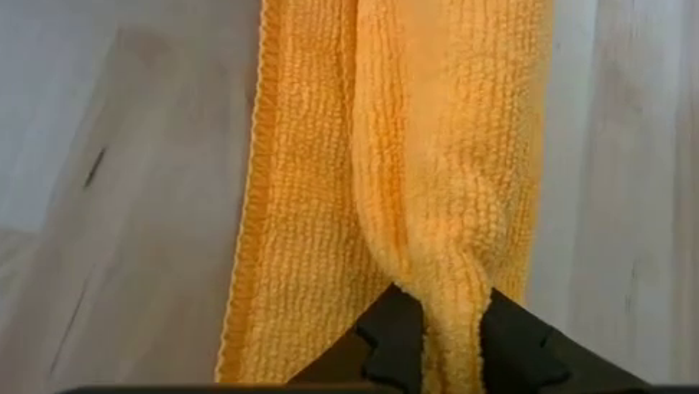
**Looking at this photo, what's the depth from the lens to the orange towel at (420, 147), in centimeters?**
The depth is 9.1 centimeters.

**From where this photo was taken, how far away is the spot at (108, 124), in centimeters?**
The spot at (108, 124) sits about 10.3 centimeters away.

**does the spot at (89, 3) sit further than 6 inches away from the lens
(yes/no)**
No.

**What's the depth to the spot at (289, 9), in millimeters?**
The depth is 116 millimeters.

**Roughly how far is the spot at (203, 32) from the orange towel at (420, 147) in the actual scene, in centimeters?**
Straight line: 5.9 centimeters.

